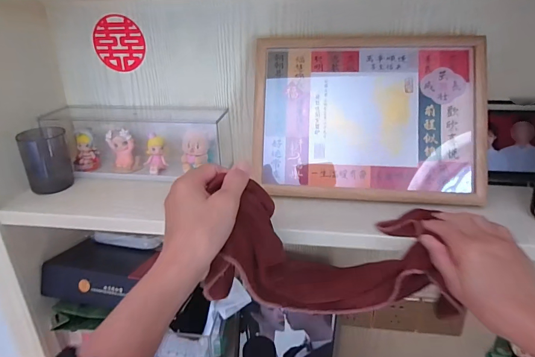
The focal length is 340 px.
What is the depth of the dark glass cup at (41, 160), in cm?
53.9
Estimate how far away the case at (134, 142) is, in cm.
58.1
